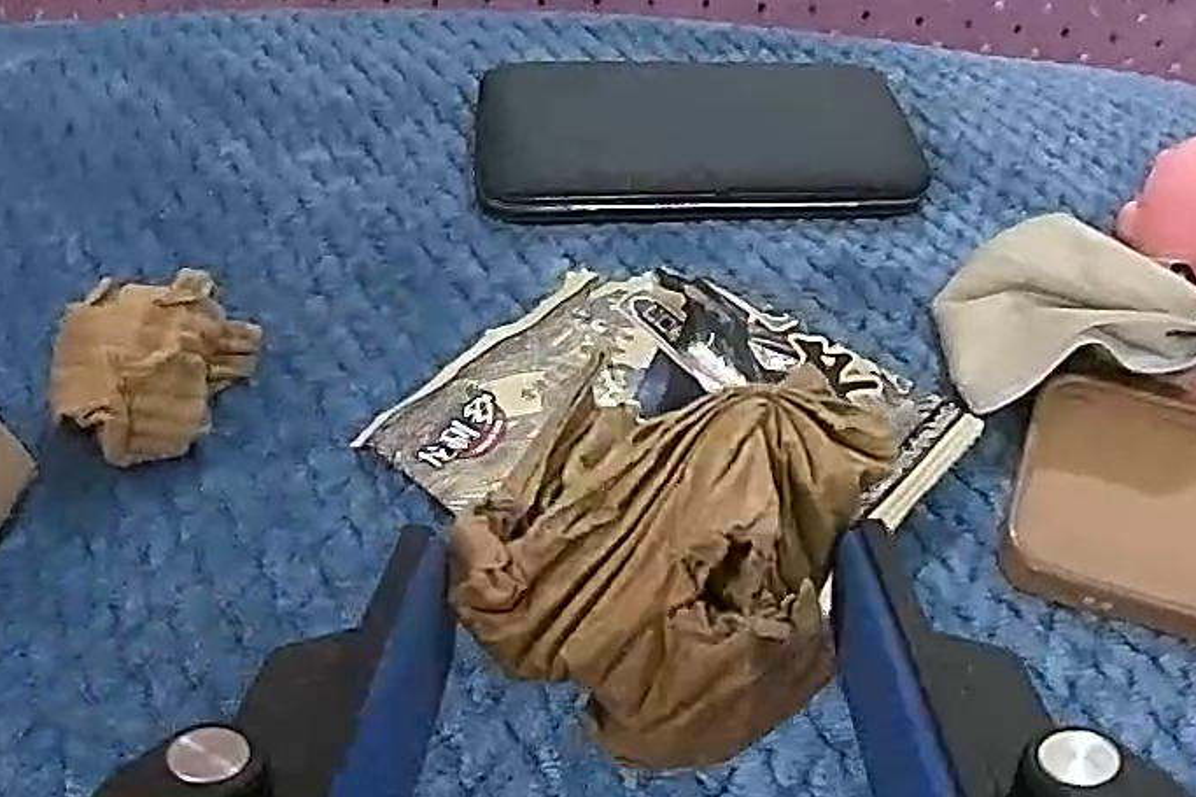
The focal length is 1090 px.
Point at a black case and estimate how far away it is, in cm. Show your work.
Pixel: (703, 165)
Edges: (473, 142), (918, 139)
Span in pixels = √((918 − 473)² + (142 − 139)²) = 445 px
Actual span ≈ 15.5 cm
Distance from the camera = focal length × actual span / span in pixels = 1090 × 15.5 / 445 = 38.0 cm
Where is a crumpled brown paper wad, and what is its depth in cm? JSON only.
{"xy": [676, 559], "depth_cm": 11.6}
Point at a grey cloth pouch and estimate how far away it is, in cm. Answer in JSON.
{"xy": [1062, 305], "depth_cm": 28.8}
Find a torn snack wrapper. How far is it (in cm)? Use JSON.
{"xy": [501, 402], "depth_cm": 26.2}
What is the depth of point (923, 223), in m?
0.36
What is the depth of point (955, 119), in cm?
40.6
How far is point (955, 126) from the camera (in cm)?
40.4
